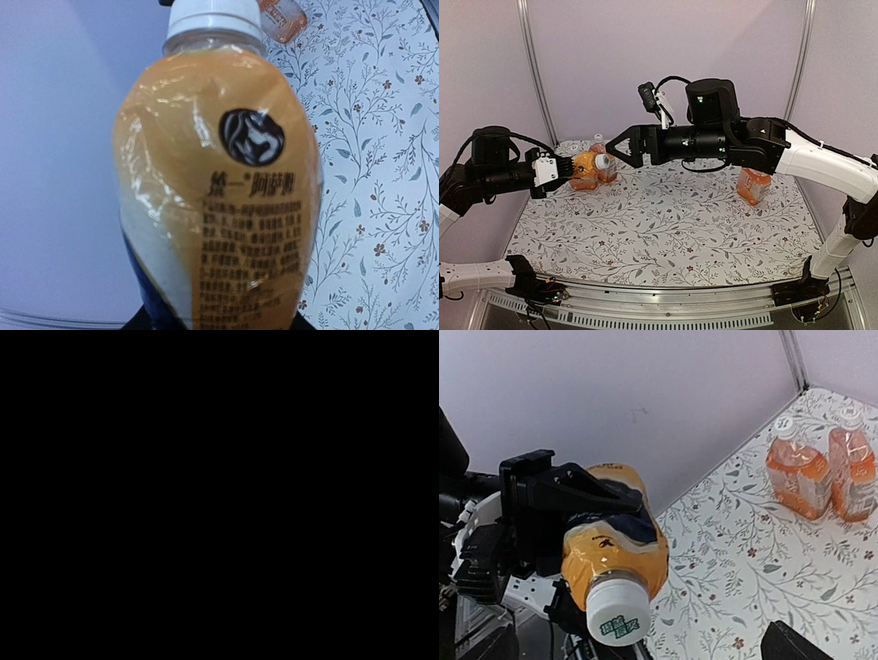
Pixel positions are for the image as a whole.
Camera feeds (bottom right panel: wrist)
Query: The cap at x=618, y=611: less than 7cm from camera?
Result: no
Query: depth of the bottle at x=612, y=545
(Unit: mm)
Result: ~151mm
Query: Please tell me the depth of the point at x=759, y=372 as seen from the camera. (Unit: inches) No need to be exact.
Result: ~28in
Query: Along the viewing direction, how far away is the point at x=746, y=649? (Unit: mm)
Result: ~407mm
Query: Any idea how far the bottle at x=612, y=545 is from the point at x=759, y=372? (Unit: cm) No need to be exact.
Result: ~70cm
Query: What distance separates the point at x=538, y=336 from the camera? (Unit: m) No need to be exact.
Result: ~0.46m
